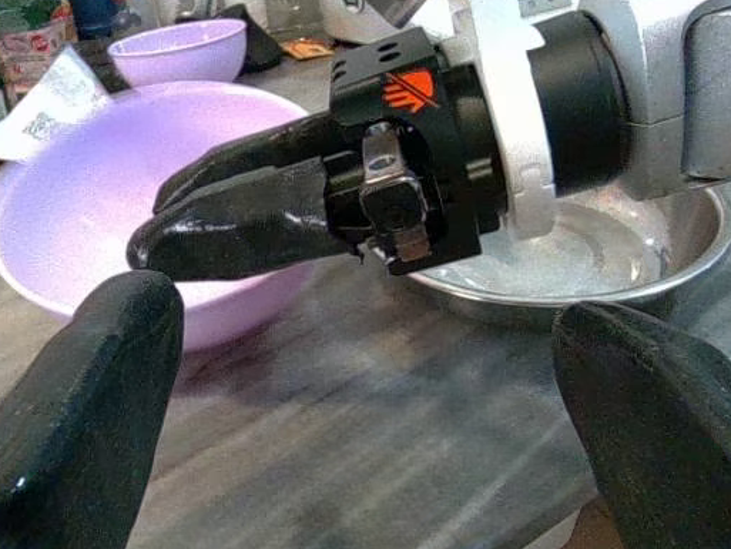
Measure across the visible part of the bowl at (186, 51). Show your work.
Real size ≈ 12.9 cm
Edges: (110, 56), (245, 48)
Size in the image = √((245 − 110)² + (56 − 48)²) = 135 px
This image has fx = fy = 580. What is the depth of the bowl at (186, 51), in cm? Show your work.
Distance from the camera = focal length × real size / size in the image = 580 × 12.9 / 135 = 55.4 cm
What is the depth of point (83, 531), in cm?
6.5
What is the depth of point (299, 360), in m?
0.240
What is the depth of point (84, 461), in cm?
6.3
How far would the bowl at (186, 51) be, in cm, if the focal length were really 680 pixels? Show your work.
Distance from the camera = focal length × real size / size in the image = 680 × 12.9 / 135 = 65.0 cm
